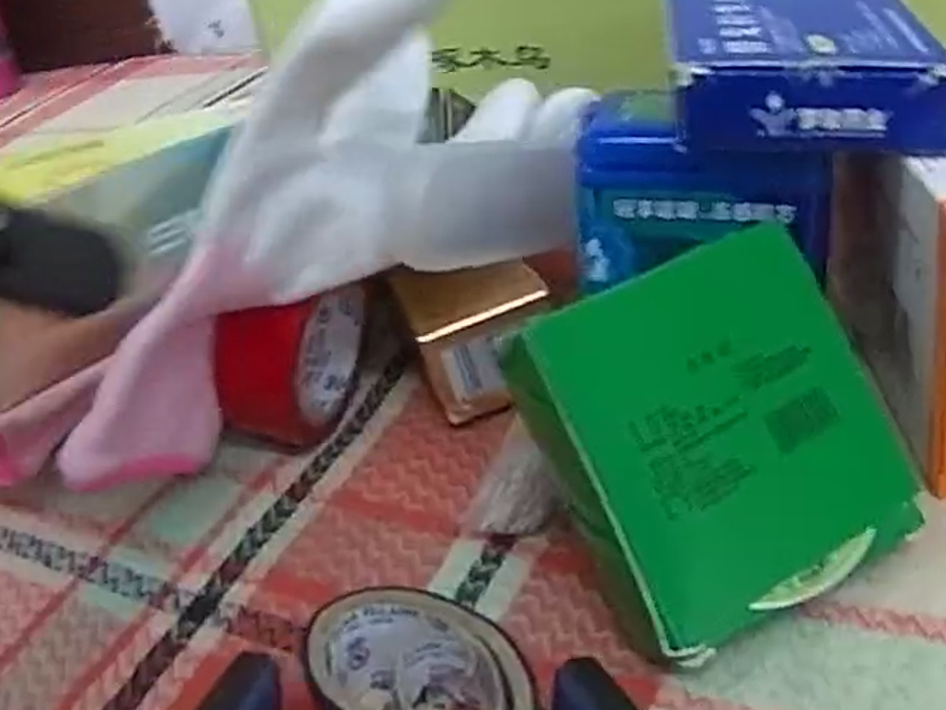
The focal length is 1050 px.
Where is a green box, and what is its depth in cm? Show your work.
Pixel: (710, 428)
Opposite edges: (638, 276), (794, 604)
Apparent size = √((794 - 638)² + (604 - 276)²) = 363 px
Actual size ≈ 6.3 cm
Distance = focal length · actual size / apparent size = 1050 · 6.3 / 363 = 18.2 cm
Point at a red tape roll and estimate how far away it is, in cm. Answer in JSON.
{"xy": [287, 364], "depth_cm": 23.6}
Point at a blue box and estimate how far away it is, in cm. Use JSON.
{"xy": [789, 51], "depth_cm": 18.2}
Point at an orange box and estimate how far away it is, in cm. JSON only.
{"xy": [931, 236], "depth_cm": 17.4}
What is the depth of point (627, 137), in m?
0.208
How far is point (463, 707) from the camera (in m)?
0.122
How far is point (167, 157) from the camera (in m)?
0.251
